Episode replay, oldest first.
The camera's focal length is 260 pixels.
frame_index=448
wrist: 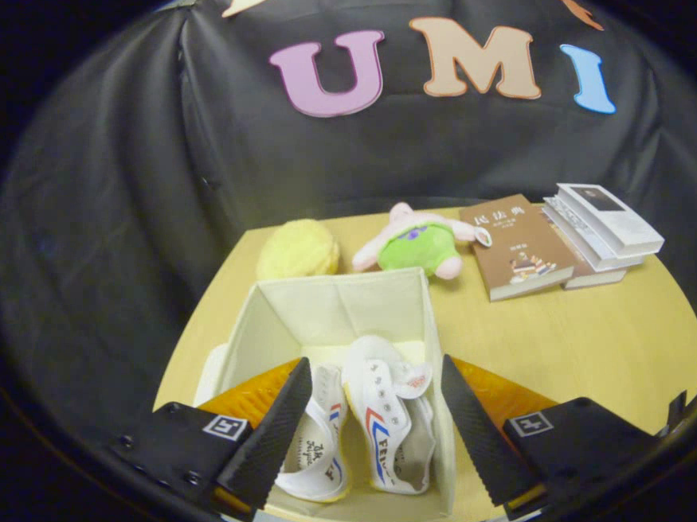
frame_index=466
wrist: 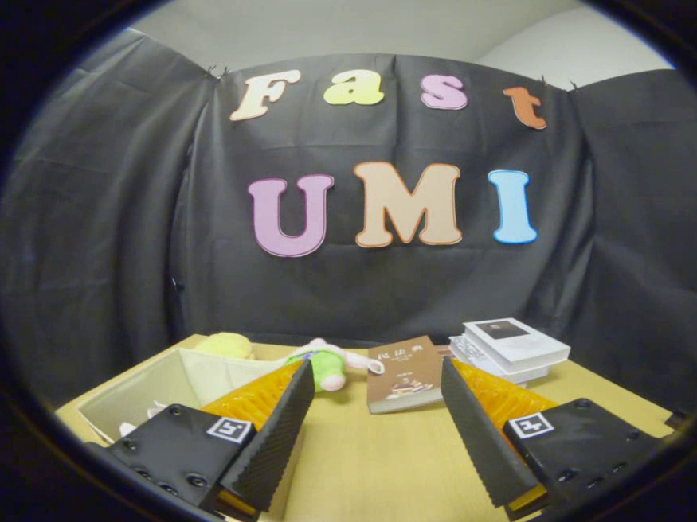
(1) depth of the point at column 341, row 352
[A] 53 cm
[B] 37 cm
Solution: [A]
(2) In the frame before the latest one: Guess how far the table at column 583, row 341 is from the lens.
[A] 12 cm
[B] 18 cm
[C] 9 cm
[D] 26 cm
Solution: [D]
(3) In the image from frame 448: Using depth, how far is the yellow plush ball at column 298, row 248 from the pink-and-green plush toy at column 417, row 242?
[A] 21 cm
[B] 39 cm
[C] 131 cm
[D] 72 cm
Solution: [A]
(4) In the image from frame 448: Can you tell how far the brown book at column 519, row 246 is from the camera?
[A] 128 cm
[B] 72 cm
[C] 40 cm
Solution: [C]
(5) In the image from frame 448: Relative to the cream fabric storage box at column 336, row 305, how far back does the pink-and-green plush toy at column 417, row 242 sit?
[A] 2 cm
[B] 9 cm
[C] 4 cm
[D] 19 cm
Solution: [B]
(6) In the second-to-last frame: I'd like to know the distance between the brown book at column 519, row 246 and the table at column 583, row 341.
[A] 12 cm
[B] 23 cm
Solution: [B]
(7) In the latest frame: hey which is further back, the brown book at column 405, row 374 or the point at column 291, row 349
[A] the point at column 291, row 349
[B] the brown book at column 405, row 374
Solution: [A]
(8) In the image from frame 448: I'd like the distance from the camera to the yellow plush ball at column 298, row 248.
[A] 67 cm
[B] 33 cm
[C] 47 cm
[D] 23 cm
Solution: [C]
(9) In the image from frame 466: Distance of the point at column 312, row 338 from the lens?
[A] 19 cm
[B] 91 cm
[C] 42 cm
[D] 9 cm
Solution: [B]
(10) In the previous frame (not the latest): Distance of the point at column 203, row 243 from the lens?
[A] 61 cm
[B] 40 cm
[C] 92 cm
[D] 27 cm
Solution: [C]
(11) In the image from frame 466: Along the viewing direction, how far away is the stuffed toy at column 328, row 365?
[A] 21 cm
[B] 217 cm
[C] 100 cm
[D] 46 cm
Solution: [D]
